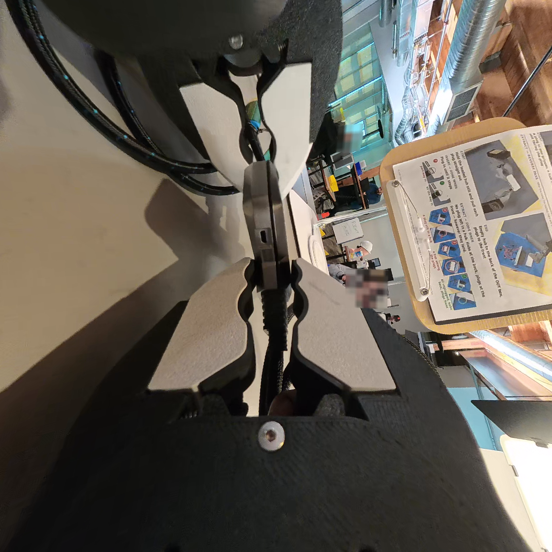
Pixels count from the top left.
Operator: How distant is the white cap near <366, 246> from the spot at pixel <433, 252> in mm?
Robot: 3824
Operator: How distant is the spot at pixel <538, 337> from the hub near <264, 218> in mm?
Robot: 6209
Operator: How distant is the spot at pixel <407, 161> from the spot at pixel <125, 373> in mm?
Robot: 498
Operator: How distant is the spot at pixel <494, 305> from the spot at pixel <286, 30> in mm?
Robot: 454
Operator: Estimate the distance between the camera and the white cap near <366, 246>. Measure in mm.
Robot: 3967
